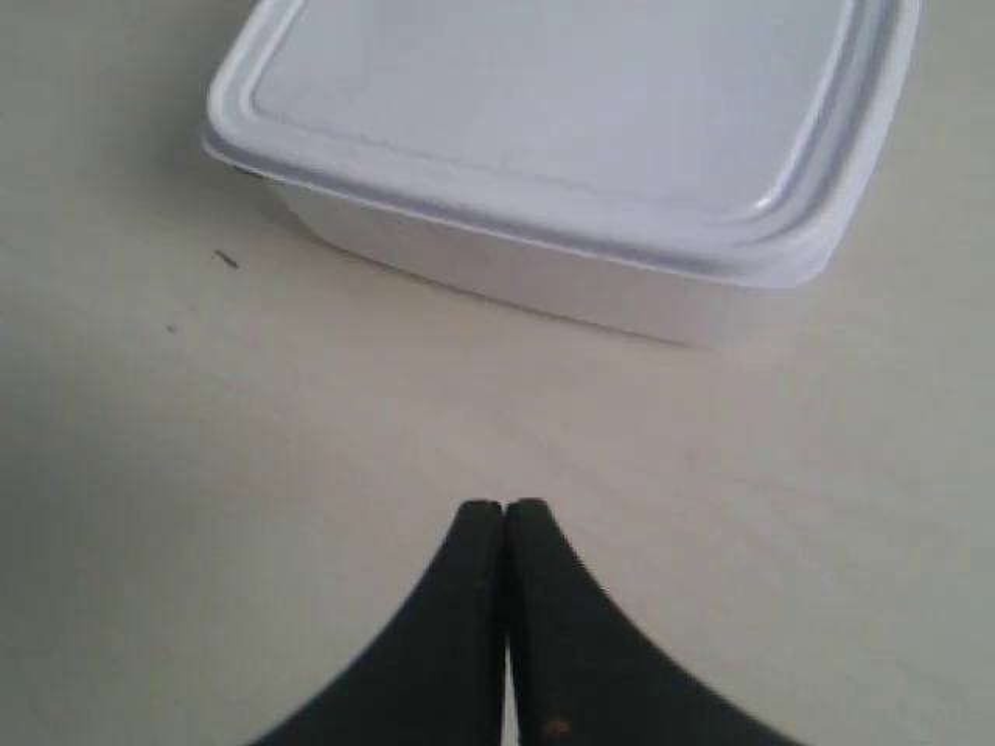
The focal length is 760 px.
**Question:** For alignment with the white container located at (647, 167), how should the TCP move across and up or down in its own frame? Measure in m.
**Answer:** In the tool frame, pointing the fingers straight at the white container located at (647, 167) calls for a shift of 0.037 meters right and 0.048 meters up.

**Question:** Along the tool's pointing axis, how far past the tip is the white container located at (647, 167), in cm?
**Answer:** About 9.1 centimeters, forward only.

